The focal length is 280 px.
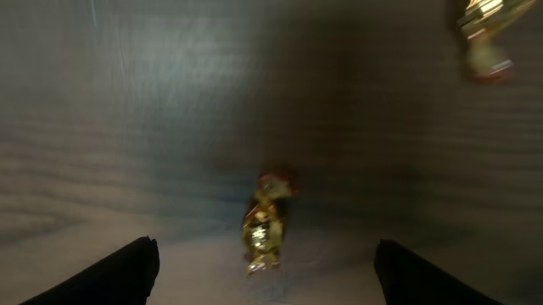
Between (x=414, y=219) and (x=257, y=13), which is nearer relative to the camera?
(x=257, y=13)

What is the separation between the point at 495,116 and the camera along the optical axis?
11.8cm

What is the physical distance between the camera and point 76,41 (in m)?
0.111

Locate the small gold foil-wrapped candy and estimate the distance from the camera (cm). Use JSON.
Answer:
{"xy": [265, 222], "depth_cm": 12.6}

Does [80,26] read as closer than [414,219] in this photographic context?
Yes

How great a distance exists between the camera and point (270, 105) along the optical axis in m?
0.118

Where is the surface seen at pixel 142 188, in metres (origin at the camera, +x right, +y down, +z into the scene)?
(-0.060, 0.016, 0.131)

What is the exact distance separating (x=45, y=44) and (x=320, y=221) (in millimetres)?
140

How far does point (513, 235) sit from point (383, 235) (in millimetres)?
63

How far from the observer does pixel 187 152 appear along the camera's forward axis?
0.125 m

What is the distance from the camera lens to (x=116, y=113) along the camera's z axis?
0.394ft

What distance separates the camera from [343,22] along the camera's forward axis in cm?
10.8

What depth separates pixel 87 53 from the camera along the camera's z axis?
11.3 centimetres

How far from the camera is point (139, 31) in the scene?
0.361ft

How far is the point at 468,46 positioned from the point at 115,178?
161mm

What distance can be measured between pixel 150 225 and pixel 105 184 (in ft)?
0.095

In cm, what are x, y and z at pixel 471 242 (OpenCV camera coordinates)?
(9.9, 4.3, 13.6)

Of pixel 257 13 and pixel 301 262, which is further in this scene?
pixel 301 262
